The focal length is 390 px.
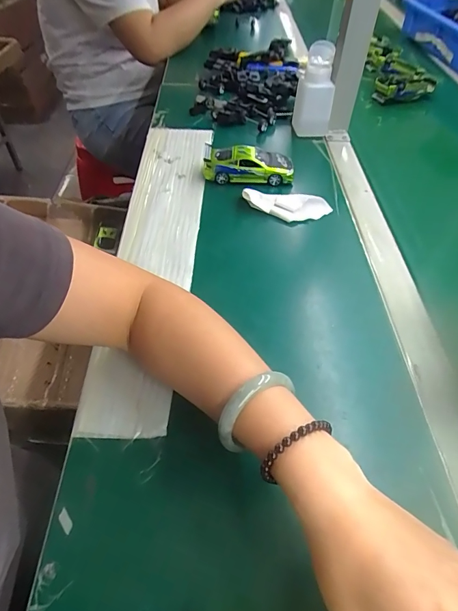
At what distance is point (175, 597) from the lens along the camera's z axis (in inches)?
9.87

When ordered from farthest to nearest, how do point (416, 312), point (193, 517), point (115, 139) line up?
1. point (115, 139)
2. point (416, 312)
3. point (193, 517)

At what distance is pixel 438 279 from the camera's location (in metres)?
1.029

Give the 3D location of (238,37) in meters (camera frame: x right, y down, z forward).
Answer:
(0.029, -0.791, 1.148)

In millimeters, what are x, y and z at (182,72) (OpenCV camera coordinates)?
(-101, -509, 847)

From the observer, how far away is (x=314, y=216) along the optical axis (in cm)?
51.3

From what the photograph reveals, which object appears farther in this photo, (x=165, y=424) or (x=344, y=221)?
(x=344, y=221)

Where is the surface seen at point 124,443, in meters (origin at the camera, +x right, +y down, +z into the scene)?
(-0.086, 0.114, 0.319)

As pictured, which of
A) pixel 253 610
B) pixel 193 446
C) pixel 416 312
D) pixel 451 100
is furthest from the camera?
pixel 451 100

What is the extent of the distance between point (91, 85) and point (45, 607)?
114.8 cm

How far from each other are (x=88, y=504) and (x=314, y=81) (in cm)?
63.3

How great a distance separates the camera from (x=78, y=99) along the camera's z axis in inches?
41.86

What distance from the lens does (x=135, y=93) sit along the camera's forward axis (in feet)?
3.467

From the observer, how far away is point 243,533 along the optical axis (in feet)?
0.906

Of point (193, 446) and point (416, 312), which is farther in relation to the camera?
point (416, 312)

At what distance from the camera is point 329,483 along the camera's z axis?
8.54 inches

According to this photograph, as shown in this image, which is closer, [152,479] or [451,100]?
[152,479]

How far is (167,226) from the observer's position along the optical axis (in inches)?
19.80

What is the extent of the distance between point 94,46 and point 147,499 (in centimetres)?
109.6

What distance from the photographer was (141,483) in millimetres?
298

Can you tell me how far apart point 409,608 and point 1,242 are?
28.9 cm

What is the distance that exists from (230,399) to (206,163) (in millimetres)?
393

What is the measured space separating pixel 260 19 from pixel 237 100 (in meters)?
0.789
